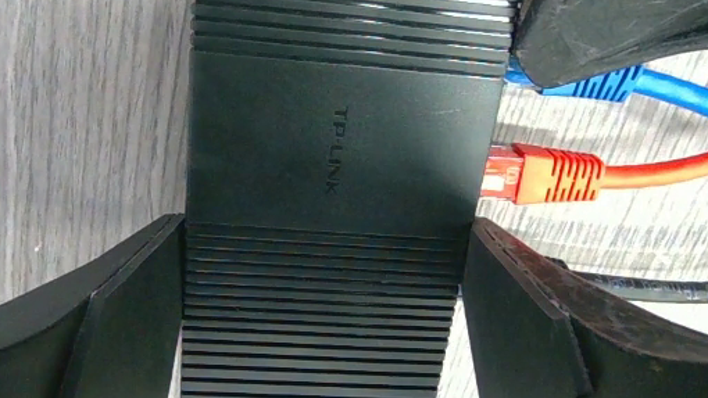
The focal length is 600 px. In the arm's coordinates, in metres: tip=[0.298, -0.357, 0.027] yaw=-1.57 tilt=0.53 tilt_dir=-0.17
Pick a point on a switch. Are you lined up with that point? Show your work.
Switch: at (340, 137)
Where the gripper would land: (318, 226)
Offset right in the image ≈ 0.003 m
Offset up in the image ≈ 0.028 m
Image right, in the arm's axes = (cos(yaw), sin(yaw)) = (cos(-1.57), sin(-1.57)) = (0.001, -1.000)
Image up, in the arm's axes = (-sin(yaw), cos(yaw)) = (1.000, 0.001)
Move = offset right × image right + offset up × image up = 0.003 × (0.001, -1.000) + 0.028 × (1.000, 0.001) = (0.028, -0.003) m
Goal = tip + move = (0.298, -0.357) + (0.028, -0.003) = (0.326, -0.360) m
Distance to move = √(0.028² + (-0.003)²) = 0.028 m
Lined up (within 0.02 m)? 0.028 ≥ 0.02, so no
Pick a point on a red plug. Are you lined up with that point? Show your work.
Red plug: at (542, 175)
Where the gripper would land: (318, 226)
Offset right in the image ≈ 0.053 m
Offset up in the image ≈ 0.014 m
Image right, in the arm's axes = (cos(yaw), sin(yaw)) = (cos(-1.57), sin(-1.57)) = (0.001, -1.000)
Image up, in the arm's axes = (-sin(yaw), cos(yaw)) = (1.000, 0.001)
Move = offset right × image right + offset up × image up = 0.053 × (0.001, -1.000) + 0.014 × (1.000, 0.001) = (0.014, -0.053) m
Goal = tip + move = (0.298, -0.357) + (0.014, -0.053) = (0.312, -0.410) m
Distance to move = √(0.014² + (-0.053)²) = 0.055 m
Lined up (within 0.02 m)? 0.055 ≥ 0.02, so no
